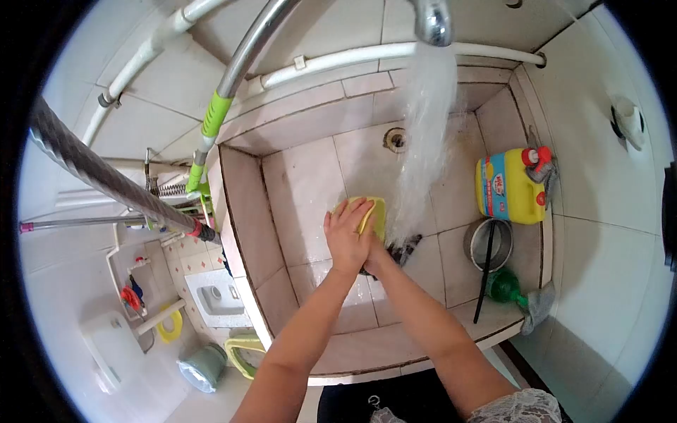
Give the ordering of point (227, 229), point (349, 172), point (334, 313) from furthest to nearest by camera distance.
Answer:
1. point (349, 172)
2. point (227, 229)
3. point (334, 313)

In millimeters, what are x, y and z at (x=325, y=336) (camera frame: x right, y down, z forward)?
(-39, 190, 307)

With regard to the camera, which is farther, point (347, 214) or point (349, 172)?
point (349, 172)

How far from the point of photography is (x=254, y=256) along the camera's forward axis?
0.403m

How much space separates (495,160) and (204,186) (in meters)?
0.666

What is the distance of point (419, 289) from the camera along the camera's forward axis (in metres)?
0.353

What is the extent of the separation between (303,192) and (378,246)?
0.791 ft

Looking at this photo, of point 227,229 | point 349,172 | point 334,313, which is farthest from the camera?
point 349,172

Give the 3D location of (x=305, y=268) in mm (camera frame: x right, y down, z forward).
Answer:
(-116, 132, 546)

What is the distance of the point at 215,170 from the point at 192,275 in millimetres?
1171

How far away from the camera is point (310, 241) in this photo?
536 millimetres

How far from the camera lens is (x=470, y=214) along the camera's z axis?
508 mm

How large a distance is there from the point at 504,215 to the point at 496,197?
4.6 cm

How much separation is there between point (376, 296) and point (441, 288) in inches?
7.04

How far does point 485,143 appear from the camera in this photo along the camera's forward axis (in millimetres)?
481

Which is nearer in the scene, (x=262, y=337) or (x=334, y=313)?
(x=334, y=313)

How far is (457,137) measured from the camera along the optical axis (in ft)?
1.621

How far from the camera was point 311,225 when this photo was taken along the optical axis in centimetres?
53.2

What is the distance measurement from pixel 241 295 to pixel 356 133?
448 millimetres

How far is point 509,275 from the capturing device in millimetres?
438

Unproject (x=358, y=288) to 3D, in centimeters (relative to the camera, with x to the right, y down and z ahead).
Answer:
(2.3, 18.3, 54.0)

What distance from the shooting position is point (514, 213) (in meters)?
0.335
